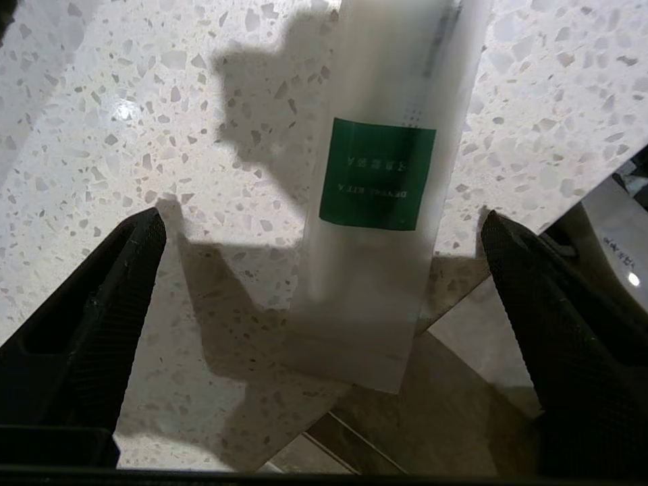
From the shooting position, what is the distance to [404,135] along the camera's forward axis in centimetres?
11.9

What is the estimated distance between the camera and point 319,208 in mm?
133

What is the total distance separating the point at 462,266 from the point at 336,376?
0.189 ft

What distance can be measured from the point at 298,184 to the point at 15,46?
0.10 m

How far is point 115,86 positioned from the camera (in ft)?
0.42

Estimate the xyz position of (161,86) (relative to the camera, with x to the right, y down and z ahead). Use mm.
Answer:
(-49, -47, 129)

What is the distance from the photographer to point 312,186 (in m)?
0.13

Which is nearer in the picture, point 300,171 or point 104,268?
point 104,268

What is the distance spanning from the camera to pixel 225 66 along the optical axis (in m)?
0.13

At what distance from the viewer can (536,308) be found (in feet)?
0.33

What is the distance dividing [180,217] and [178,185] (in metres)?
0.01

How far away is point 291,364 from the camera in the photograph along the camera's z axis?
0.16 metres

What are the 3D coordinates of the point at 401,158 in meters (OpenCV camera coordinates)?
(0.020, -0.023, 0.121)

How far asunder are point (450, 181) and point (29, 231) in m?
0.14

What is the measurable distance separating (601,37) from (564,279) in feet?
0.22

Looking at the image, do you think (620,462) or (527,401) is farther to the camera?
(527,401)

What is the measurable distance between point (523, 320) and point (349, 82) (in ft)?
0.24

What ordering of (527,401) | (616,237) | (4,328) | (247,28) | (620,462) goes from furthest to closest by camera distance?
(527,401) > (616,237) > (4,328) > (247,28) > (620,462)

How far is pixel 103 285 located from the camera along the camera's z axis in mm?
89

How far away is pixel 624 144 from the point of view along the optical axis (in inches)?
5.05

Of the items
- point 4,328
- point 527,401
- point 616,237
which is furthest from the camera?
point 527,401

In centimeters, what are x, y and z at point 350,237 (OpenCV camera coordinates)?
(0.8, -0.1, 13.3)
